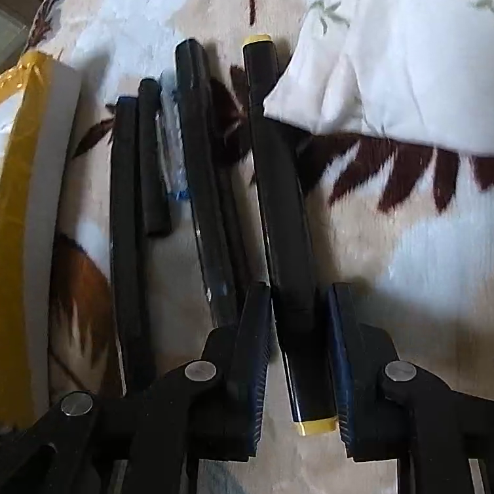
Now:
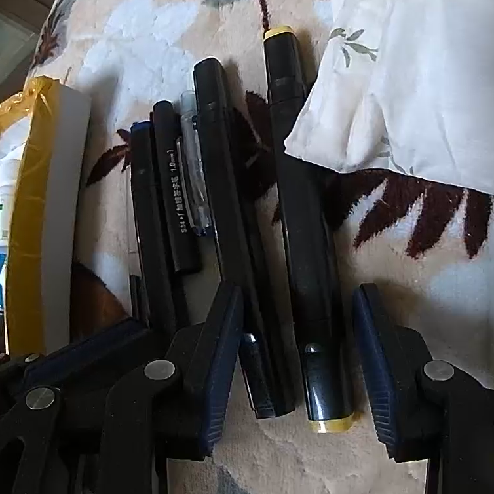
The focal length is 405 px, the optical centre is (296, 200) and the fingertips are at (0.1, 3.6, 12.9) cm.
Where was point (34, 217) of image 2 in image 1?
[20, 182]
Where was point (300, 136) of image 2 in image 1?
[278, 96]
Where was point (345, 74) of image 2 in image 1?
[323, 40]
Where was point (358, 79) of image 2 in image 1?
[334, 44]
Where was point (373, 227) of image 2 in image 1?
[346, 184]
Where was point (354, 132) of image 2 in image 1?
[329, 91]
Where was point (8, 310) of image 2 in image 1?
out of view
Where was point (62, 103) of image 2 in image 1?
[54, 77]
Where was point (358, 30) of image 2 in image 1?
[336, 2]
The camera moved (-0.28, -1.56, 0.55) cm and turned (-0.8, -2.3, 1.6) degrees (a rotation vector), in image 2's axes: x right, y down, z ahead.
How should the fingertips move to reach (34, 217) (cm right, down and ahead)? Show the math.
In image 1: (20, 182)
Lens distortion: too large to triangulate
Depth by eye ≈ 17.1 cm
Right of the camera ≈ -13.0 cm
Down from the camera ≈ 0.8 cm
Offset = (right, down, depth) - fingertips = (-13.0, 0.8, 17.1) - (0.1, 3.6, 12.9) = (-13.1, -2.8, 4.2) cm
Between the fingers? no
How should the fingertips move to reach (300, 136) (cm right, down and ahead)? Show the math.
In image 1: (278, 96)
Lens distortion: small
Without the rotation = (278, 96) rotated by (0.8, 2.3, -1.6) degrees = (291, 90)
Shift in y = 90 - 136 = -46 px
Pixels from centre = 90 - 200 = -110 px
Depth = (focal length · move down - pixels from centre · move ahead) / shift = (405 · (-1.56) - (-110) · 0.55) / (-46) = (-631.8 - (-60.5)) / (-46) = -571.3 / (-46) = 12.4 cm
Right of the camera = (x - centre x) · depth / focal length = (300 - 296) · 12.4 / 405 = 0.1 cm
Down from the camera = (y - centre y) · depth / focal length = (136 - 200) · 12.4 / 405 = -2.0 cm
Offset = (right, down, depth) - fingertips = (0.1, -2.0, 12.4) - (0.1, 3.6, 12.9) = (0.0, -5.6, -0.5) cm
Between the fingers? no
